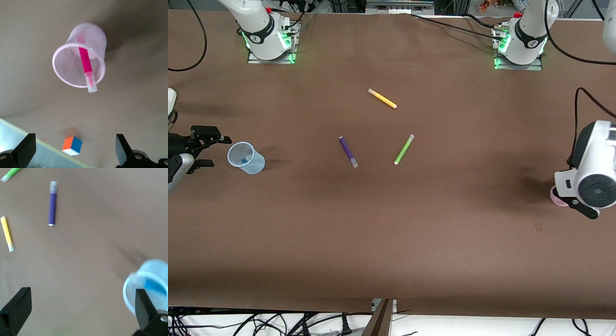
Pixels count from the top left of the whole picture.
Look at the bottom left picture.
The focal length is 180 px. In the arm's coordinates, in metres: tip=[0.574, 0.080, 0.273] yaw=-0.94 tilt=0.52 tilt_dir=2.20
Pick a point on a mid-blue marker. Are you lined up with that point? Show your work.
Mid-blue marker: pixel (52, 207)
Spot straight below the gripper: (150, 242)
Error right in the image ≈ -0.282 m
Error up in the image ≈ 0.081 m
Image right, in the arm's axes = (cos(yaw), sin(yaw)) = (cos(-0.94), sin(-0.94)) = (0.590, -0.808)
Image up, in the arm's axes = (-sin(yaw), cos(yaw)) = (0.808, 0.590)
Move = error right × image right + error up × image up = -0.282 × (0.590, -0.808) + 0.081 × (0.808, 0.590) = (-0.101, 0.276) m
Goal = tip + move = (0.574, 0.080) + (-0.101, 0.276) = (0.473, 0.356) m
Distance to move = √((-0.101)² + 0.276²) = 0.294 m
Lined up (within 0.02 m)? 0.294 ≥ 0.02, so no
